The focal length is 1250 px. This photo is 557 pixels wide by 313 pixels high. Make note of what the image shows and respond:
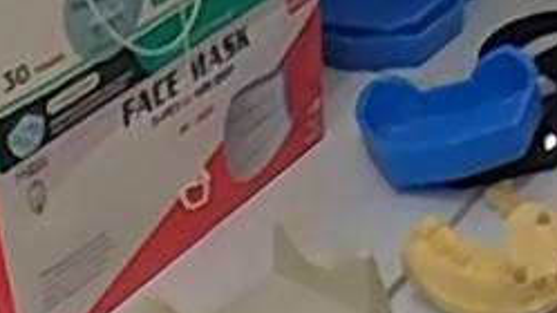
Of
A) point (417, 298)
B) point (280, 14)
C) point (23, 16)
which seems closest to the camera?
point (23, 16)

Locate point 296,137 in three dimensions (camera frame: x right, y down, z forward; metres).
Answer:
(0.008, -0.008, 0.550)

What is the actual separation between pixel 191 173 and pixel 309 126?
0.319 feet

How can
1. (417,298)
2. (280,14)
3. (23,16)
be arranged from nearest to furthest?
(23,16)
(417,298)
(280,14)

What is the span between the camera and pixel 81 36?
0.41m

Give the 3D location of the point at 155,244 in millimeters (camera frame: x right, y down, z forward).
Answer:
(-46, 34, 478)

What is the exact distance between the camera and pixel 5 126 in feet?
1.28

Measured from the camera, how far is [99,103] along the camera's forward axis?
42.6 centimetres

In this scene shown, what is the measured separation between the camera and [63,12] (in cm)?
39.6

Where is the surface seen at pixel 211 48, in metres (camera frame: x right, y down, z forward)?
(-0.025, -0.040, 0.476)

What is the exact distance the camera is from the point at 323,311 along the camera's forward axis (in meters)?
0.47

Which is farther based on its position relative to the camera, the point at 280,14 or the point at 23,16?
the point at 280,14

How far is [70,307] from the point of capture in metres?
0.45

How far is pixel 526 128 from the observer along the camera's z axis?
0.52 metres

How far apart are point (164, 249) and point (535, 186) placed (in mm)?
163

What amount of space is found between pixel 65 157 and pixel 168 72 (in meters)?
0.05

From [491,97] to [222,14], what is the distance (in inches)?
5.39

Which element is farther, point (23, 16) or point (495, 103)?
point (495, 103)

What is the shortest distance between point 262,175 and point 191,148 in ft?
0.20

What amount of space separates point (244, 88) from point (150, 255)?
0.08m

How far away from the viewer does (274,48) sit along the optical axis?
51.3 centimetres

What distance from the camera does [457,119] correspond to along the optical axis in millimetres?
547
